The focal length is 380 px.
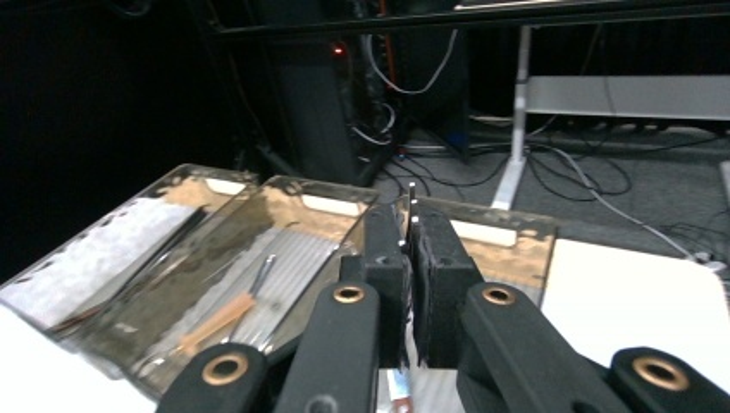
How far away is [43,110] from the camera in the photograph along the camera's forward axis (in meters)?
0.930

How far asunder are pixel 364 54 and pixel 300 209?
122.9 centimetres

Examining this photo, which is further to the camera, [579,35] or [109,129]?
[579,35]

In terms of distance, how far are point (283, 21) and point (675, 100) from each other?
1.395 meters

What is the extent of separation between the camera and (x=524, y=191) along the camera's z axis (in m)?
1.510

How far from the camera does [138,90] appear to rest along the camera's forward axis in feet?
3.702

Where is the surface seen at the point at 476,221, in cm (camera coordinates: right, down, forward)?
(11.1, 1.5, 37.3)

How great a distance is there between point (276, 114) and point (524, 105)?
1002mm

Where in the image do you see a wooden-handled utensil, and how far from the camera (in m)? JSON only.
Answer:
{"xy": [224, 310], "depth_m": 0.388}

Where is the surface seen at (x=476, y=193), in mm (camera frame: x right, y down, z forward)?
(463, -54, 1559)

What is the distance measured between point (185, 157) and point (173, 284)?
1054mm

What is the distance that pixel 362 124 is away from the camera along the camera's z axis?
5.350ft

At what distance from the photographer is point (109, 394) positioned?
0.353 meters

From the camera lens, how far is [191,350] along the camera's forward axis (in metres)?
0.368

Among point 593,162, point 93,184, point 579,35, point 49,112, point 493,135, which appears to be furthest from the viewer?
point 493,135

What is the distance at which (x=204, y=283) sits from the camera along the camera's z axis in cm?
40.8

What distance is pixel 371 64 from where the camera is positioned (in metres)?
1.592
